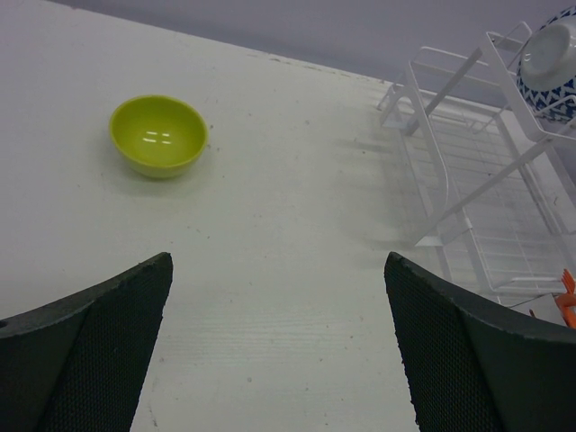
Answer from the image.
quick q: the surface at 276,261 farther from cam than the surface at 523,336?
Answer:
yes
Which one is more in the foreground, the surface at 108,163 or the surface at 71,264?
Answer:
The surface at 71,264.
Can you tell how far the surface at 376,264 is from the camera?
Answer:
Depth: 49.5 centimeters.
